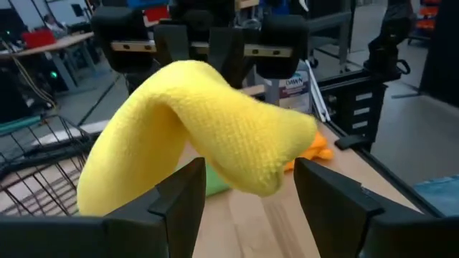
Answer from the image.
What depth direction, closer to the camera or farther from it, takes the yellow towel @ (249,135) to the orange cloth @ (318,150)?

farther

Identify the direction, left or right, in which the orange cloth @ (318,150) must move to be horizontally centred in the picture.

left

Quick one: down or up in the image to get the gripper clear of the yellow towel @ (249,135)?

down

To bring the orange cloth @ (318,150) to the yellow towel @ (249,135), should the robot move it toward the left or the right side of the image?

left

